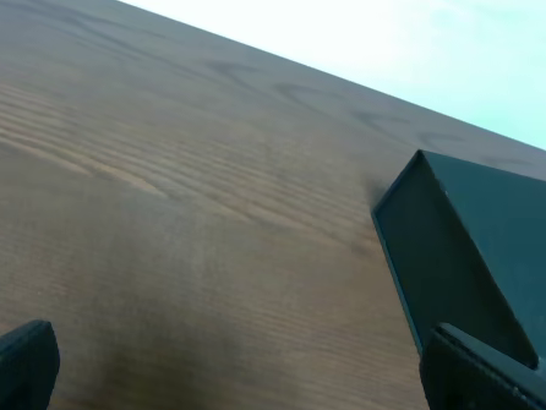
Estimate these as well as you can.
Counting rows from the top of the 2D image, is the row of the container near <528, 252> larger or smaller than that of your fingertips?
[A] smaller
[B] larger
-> A
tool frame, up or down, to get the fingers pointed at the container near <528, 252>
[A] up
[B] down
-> B
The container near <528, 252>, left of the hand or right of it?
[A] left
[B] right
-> B
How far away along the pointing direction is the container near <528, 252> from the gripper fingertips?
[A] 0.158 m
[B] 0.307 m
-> A
